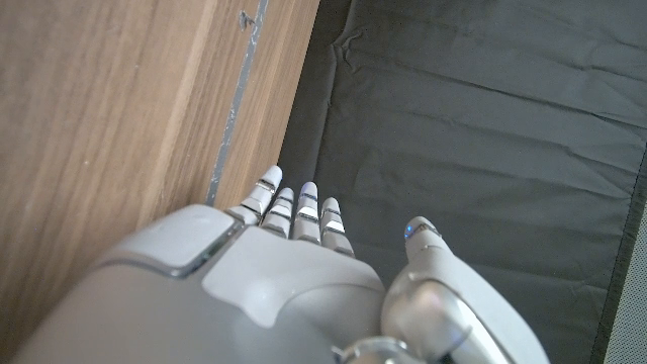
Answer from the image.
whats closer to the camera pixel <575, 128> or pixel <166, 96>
pixel <166, 96>
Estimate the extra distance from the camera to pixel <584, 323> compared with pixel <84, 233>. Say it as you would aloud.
fifty-three centimetres
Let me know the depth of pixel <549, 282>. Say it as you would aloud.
sixty-one centimetres
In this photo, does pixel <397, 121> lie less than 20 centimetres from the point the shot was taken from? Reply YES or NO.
NO
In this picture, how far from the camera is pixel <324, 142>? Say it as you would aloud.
fifty-one centimetres
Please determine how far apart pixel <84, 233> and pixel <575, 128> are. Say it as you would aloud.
eighty-nine centimetres
